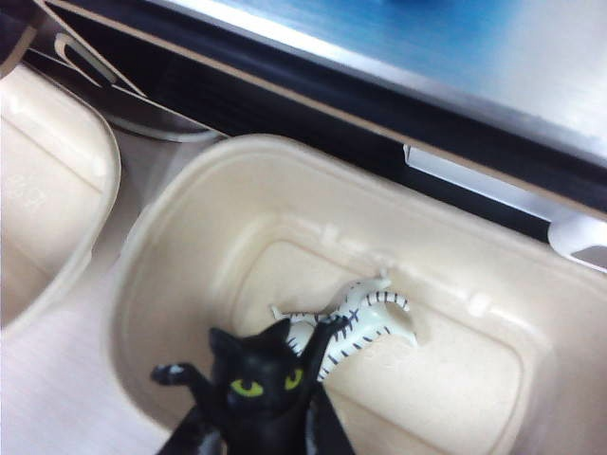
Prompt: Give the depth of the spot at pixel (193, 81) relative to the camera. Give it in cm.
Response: about 18 centimeters

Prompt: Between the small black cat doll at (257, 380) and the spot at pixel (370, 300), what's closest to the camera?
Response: the small black cat doll at (257, 380)

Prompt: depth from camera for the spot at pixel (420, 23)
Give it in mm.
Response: about 87 millimeters

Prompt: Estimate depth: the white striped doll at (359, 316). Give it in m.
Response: about 0.18 meters

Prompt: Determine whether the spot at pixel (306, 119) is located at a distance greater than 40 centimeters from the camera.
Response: no

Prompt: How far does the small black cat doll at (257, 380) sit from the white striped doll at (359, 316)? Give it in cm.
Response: about 10 centimeters

